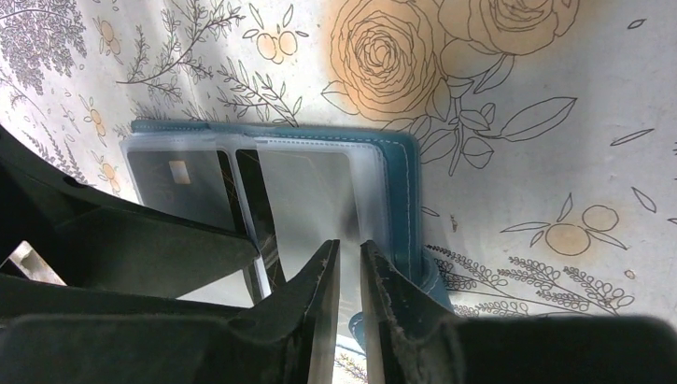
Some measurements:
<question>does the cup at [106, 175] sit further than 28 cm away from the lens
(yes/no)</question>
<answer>Not in view</answer>
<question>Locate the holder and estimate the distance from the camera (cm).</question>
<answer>[317, 180], 15 cm</answer>
